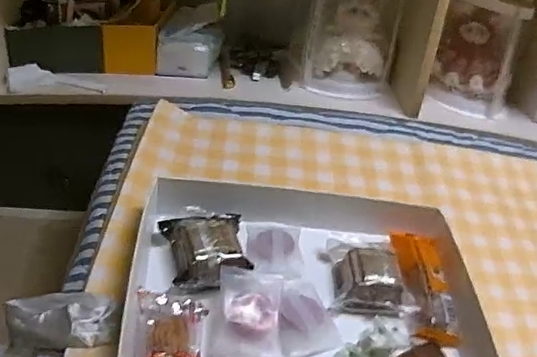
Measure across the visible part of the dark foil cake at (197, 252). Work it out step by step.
Physical size ≈ 6.7 cm
Endpoints: (172, 259), (239, 241)
Size in the image = √((239 - 172)² + (259 - 241)²) = 69 px
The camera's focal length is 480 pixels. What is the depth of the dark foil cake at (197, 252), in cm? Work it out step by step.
Distance = focal length × physical size / size in the image = 480 × 6.7 / 69 = 46.6 cm
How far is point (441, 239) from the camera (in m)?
0.515
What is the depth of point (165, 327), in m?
0.397
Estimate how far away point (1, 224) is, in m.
0.849
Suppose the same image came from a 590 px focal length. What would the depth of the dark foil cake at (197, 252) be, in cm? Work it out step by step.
Distance = focal length × physical size / size in the image = 590 × 6.7 / 69 = 57.3 cm
